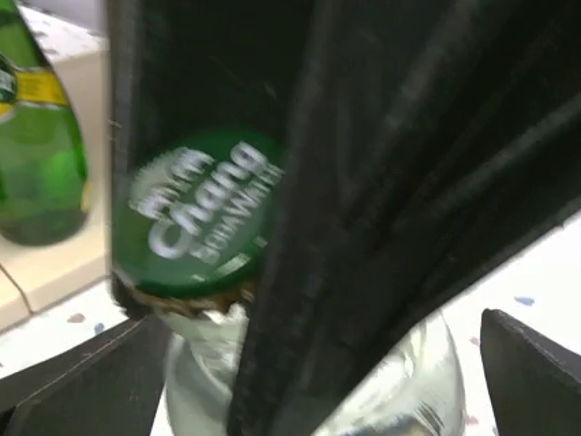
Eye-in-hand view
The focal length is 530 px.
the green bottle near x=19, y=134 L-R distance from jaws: Left: 18 cm
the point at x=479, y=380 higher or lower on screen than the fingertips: Lower
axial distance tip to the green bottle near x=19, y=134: 16 cm
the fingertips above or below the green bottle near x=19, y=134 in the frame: Below
